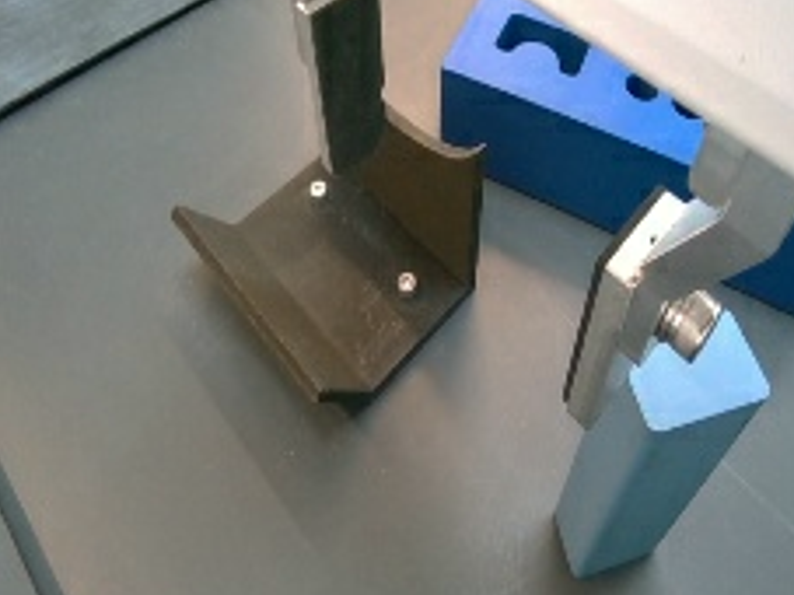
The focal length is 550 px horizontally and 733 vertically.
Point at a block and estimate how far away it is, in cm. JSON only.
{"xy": [631, 477], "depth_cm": 17.4}
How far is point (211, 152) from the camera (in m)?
0.350
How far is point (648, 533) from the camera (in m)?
0.220
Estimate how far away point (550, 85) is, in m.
0.301
